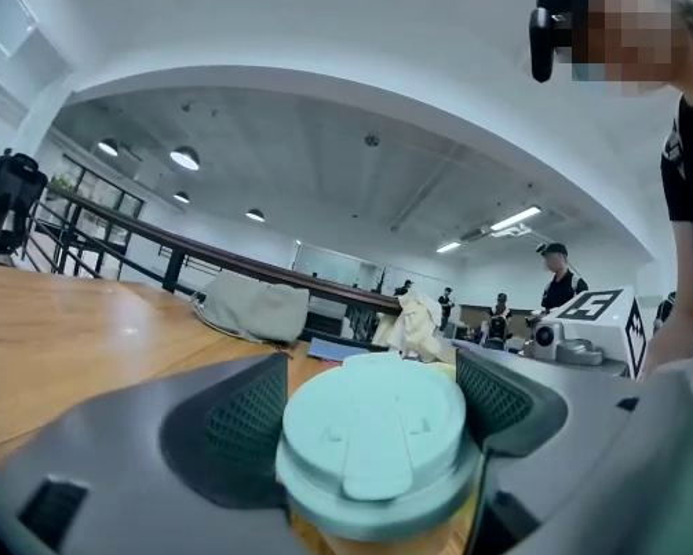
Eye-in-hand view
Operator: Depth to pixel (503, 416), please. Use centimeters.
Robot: ~4.6 cm
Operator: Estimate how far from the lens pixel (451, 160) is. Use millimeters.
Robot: ~2639 mm
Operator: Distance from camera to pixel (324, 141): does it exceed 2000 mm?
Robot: yep
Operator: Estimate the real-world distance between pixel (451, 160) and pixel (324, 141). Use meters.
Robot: ~2.236 m
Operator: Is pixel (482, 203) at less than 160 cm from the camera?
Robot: nope
